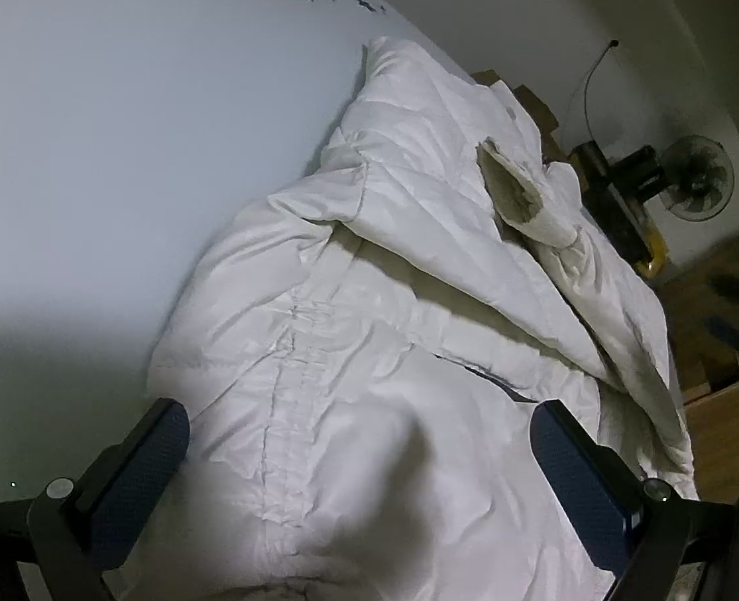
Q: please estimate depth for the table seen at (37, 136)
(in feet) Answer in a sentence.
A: From the lens, the table seen at (37, 136) is about 0.4 feet away.
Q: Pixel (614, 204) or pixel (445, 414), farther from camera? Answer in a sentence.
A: Between pixel (614, 204) and pixel (445, 414), the more distant from the lens is pixel (614, 204).
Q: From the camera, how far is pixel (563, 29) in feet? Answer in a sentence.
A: The distance between the lens and pixel (563, 29) is 5.1 feet.
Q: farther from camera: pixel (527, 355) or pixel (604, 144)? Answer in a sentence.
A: Seen from the camera, of pixel (527, 355) and pixel (604, 144) the further one is pixel (604, 144).
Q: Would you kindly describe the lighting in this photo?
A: The lighting is rather dim and uneven, with shadows falling across the scene.
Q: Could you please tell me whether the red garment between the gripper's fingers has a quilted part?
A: The garment does have a quilted-looking part, but it is white rather than red.
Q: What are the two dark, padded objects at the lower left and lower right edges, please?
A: The gripper's fingers
